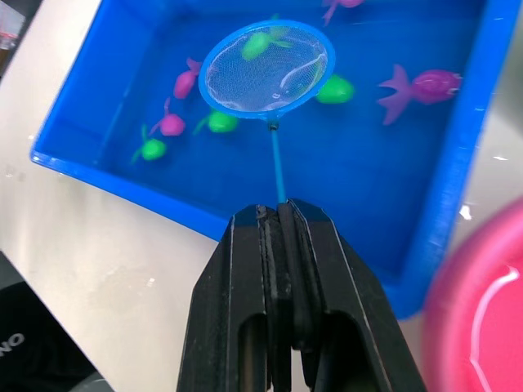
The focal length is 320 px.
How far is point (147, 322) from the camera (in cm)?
24.0
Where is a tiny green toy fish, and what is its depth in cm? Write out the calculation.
Pixel: (337, 91)
Opposite edges: (329, 103), (345, 80)
Span in the image = sqrt((345 - 329)^2 + (103 - 80)^2) = 28 px
Actual span: about 1.6 cm
Distance = focal length * actual span / span in the image = 320 * 1.6 / 28 = 18.3 cm
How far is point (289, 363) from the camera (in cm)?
6.2
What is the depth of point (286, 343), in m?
0.06
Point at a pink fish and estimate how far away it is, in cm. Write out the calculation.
Pixel: (184, 85)
Opposite edges: (178, 98), (194, 61)
Span in the image = sqrt((194 - 178)^2 + (98 - 61)^2) = 40 px
Actual span: about 3.6 cm
Distance = focal length * actual span / span in the image = 320 * 3.6 / 40 = 28.8 cm
